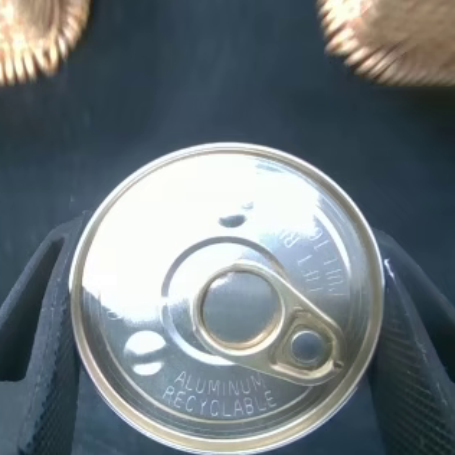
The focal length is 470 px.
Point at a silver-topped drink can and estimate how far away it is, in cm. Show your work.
Location: (222, 295)
Edges: (71, 299), (382, 299)
Apparent size = 382 - 71 = 311 px
Real size: about 7.0 cm
Distance from the camera = focal length * real size / apparent size = 470 * 7.0 / 311 = 10.6 cm
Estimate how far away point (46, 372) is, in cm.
8.7
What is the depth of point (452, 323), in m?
0.096
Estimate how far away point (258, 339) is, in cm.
10.3
